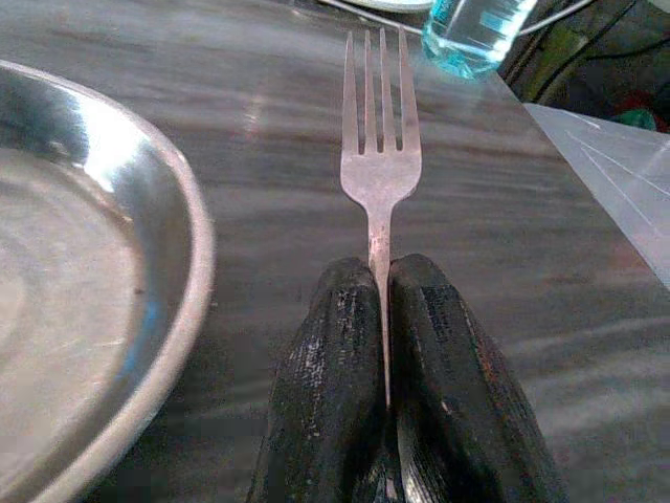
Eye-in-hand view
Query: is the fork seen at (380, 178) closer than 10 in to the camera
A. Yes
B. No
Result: A. Yes
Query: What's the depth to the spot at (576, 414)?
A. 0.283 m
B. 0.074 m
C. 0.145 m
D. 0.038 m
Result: C. 0.145 m
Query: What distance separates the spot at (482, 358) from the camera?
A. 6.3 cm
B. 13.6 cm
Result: A. 6.3 cm
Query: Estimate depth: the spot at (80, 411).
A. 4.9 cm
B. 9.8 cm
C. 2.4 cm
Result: B. 9.8 cm
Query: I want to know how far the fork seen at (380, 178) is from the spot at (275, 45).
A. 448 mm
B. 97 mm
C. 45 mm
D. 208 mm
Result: D. 208 mm
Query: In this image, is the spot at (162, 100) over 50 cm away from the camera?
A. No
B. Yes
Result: A. No
